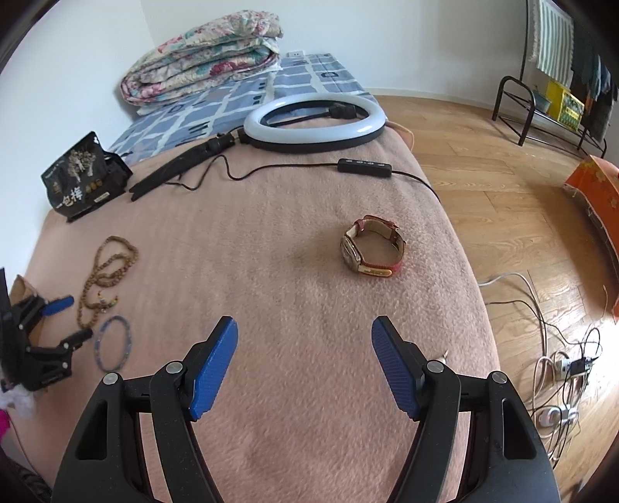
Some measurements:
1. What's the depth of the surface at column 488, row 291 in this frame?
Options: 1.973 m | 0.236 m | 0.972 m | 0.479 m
0.479 m
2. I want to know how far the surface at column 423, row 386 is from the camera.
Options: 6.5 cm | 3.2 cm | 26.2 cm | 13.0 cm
6.5 cm
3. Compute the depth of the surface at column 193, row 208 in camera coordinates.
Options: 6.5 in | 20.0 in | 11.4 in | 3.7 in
11.4 in
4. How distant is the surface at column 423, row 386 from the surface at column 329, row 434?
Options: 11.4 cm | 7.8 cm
11.4 cm
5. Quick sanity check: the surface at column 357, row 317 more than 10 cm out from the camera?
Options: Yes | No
Yes
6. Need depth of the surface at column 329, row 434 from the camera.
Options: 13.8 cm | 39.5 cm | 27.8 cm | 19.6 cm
13.8 cm
